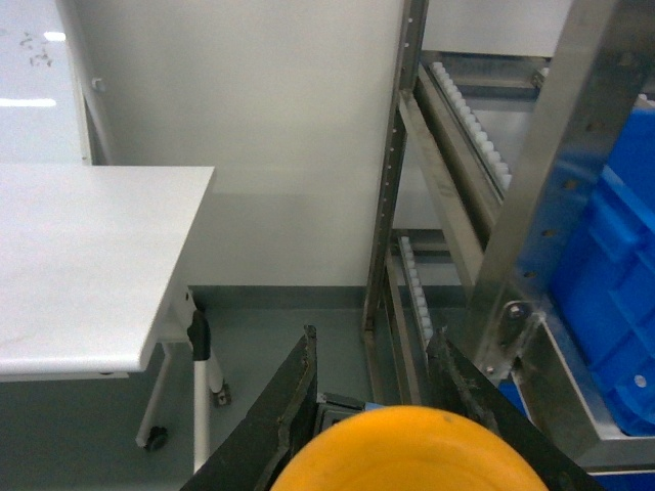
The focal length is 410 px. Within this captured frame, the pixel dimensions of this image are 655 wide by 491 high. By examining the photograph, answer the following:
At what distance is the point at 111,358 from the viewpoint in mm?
451

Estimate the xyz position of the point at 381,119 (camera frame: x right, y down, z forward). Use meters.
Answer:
(0.122, -0.370, 1.082)

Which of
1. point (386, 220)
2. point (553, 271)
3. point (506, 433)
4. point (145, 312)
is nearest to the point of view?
point (506, 433)

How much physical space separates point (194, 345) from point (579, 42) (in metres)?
0.81

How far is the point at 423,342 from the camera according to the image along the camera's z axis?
1.05 metres

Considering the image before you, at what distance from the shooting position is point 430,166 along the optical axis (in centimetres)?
69.1

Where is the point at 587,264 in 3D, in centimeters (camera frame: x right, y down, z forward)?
(25.1, 0.5, 40.7)

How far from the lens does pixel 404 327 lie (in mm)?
1048

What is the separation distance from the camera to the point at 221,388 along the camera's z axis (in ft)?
3.80

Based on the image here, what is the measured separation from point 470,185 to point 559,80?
305 millimetres

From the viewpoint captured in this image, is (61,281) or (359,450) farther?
(61,281)

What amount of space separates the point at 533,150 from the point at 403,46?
0.59 metres

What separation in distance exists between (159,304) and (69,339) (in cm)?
10.2

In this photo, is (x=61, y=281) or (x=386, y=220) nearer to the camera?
(x=61, y=281)

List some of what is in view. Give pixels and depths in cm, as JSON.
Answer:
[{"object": "yellow button", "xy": [409, 455], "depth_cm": 6.8}, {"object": "blue box", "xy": [614, 297], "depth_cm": 37.0}]

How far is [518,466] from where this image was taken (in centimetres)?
6.1

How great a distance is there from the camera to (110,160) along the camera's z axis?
2.735 ft

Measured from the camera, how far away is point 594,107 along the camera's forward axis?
0.31 meters
